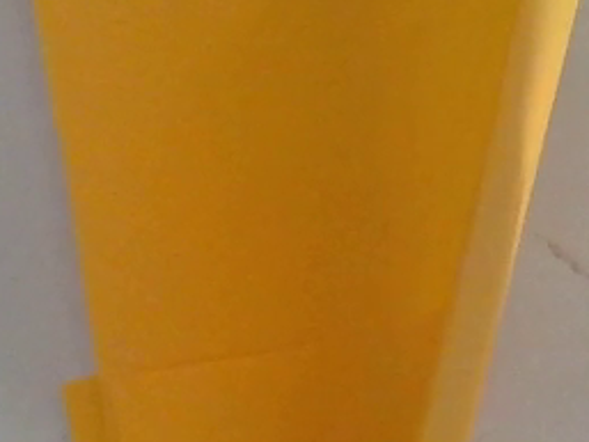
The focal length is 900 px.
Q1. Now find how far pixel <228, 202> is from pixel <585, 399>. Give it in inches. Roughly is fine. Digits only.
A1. 2

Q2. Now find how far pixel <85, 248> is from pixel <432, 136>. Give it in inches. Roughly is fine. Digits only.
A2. 2

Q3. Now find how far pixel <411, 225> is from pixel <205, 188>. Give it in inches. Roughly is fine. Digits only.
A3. 1

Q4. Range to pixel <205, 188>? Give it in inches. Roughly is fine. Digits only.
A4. 4

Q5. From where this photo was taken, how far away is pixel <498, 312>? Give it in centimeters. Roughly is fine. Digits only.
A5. 11

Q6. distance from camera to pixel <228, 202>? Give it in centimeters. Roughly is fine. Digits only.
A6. 11

